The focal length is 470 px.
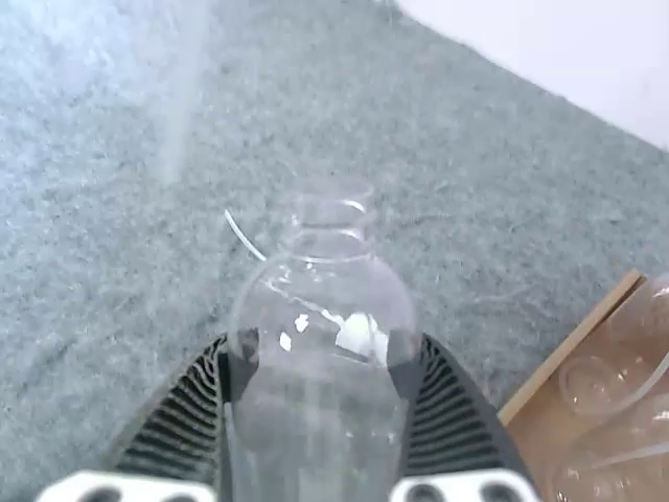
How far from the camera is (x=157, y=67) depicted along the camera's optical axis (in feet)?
1.33

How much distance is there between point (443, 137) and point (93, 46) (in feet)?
1.03

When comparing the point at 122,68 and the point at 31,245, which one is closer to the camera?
the point at 31,245

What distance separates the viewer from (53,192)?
31.4 cm

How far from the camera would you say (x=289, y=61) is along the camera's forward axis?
16.82 inches

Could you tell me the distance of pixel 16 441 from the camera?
0.23 metres

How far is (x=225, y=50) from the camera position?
0.43 meters

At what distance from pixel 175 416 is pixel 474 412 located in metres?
0.06

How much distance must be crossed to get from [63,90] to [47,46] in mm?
70

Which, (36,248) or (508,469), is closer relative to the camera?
(508,469)

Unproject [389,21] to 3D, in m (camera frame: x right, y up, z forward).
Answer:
(0.047, 0.236, 0.485)

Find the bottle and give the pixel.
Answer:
(321, 361)

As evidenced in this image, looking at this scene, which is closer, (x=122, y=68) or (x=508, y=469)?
(x=508, y=469)

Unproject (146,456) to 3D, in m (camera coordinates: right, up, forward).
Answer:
(-0.034, -0.035, 0.081)

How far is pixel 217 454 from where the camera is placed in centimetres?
8.5

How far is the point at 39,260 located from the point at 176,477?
10.26 inches

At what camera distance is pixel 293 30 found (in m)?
0.46

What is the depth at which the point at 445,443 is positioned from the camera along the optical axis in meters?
0.09
